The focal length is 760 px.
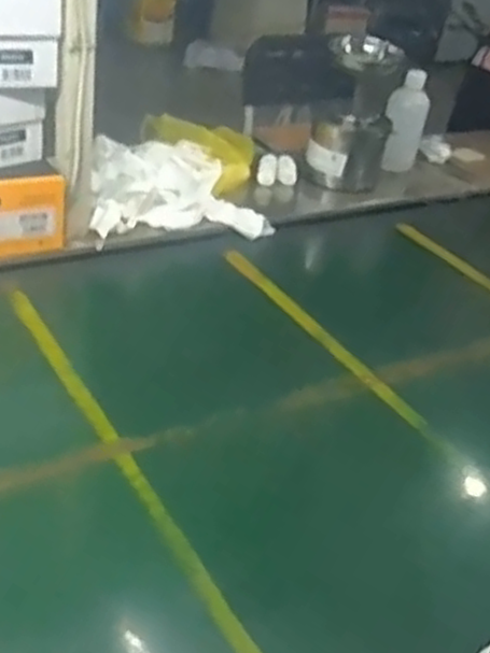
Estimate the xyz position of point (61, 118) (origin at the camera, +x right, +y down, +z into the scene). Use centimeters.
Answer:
(-24.2, -27.1, 100.7)

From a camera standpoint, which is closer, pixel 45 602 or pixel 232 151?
pixel 45 602

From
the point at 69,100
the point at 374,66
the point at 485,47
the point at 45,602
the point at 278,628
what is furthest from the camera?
the point at 485,47

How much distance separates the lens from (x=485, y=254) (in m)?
1.90

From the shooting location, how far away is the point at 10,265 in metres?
1.04

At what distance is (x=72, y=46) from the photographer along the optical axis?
3.181ft

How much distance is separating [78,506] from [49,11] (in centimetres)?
60.9

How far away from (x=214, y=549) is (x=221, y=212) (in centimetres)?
59.6

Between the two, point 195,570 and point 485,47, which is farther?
point 485,47

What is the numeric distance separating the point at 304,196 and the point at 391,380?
53.9 centimetres

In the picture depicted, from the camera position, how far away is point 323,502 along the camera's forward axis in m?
0.81

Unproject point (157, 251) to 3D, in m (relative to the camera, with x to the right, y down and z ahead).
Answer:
(-0.134, -0.113, 1.160)

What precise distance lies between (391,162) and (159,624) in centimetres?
110.8

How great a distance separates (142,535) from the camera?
2.201 feet

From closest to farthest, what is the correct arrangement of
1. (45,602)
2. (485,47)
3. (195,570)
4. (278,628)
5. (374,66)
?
(45,602) → (195,570) → (278,628) → (374,66) → (485,47)

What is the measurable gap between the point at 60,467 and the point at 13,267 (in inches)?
15.73

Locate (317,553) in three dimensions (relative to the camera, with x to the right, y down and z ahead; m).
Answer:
(0.077, 0.243, 0.794)

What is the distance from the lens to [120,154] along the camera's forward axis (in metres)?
1.22

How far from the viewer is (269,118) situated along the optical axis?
6.831ft

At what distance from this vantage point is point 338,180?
1391 mm

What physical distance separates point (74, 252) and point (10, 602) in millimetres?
611

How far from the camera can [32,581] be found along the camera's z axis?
602mm

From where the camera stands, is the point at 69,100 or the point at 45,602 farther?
the point at 69,100
